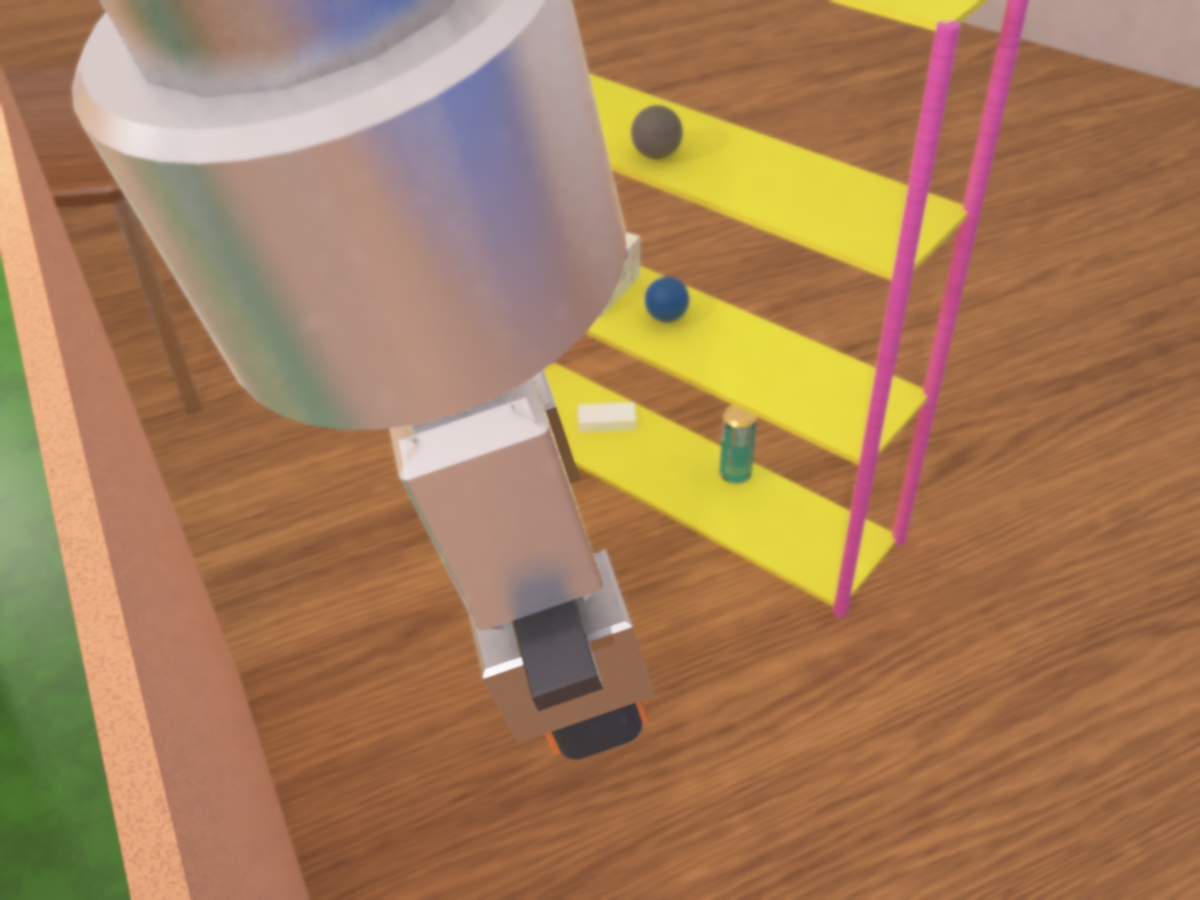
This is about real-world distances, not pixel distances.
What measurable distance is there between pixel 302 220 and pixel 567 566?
8.5 centimetres

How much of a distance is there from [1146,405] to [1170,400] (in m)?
0.047

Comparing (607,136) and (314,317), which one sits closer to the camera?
(314,317)

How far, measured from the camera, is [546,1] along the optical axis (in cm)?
16.4

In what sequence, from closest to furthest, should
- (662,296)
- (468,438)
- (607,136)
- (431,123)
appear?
(431,123), (468,438), (607,136), (662,296)

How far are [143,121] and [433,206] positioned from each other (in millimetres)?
39

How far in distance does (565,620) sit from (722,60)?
9.830 ft

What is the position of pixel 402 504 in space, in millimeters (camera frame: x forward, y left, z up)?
(1940, 319, -88)

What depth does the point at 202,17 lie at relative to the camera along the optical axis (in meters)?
0.150

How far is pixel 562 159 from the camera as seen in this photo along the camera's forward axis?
0.578ft

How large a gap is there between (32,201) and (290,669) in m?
0.966

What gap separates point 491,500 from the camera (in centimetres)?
20.1

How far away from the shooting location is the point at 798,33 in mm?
3130

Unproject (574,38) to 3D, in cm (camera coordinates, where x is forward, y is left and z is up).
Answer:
(17.7, 0.4, 6.0)

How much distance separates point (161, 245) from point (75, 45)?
3437 millimetres

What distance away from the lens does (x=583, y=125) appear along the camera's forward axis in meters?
0.181

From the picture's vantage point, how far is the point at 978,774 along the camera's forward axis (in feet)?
5.137

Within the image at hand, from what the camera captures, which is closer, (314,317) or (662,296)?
(314,317)

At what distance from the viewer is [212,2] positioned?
0.148 meters

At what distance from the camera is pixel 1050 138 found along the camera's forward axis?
2.719m

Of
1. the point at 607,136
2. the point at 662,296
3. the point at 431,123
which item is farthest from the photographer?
the point at 662,296

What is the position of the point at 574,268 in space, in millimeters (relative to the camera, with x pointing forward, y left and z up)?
(187, 4, 28)
